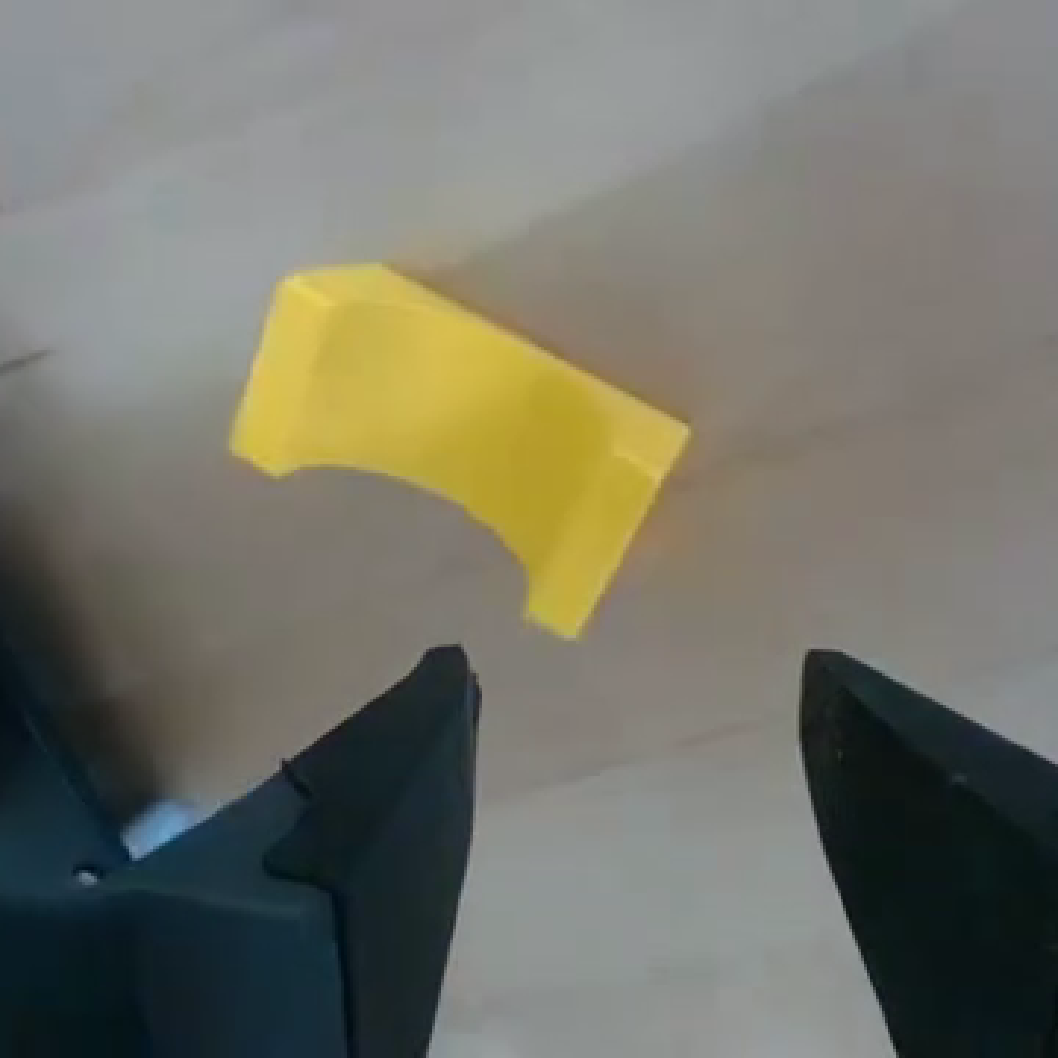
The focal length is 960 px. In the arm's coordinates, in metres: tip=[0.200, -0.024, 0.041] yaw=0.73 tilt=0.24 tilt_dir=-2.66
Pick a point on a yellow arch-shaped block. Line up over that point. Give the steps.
Yellow arch-shaped block: pixel (456, 442)
Going straight down, the gripper lands at: (676, 558)
Error right in the picture ≈ -0.037 m
Error up in the picture ≈ 0.020 m
Picture right, in the arm's axes = (cos(yaw), sin(yaw)) = (cos(0.73), sin(0.73)) = (0.745, 0.667)
Picture up, in the arm's axes = (-sin(yaw), cos(yaw)) = (-0.667, 0.745)
Move = error right × picture right + error up × picture up = -0.037 × (0.745, 0.667) + 0.020 × (-0.667, 0.745) = (-0.041, -0.010) m
Goal = tip + move = (0.200, -0.024) + (-0.041, -0.010) = (0.159, -0.034) m
Length of the move = √((-0.041)² + (-0.010)²) = 0.042 m
Lined up already (within 0.02 m)? 0.042 ≥ 0.02, so no
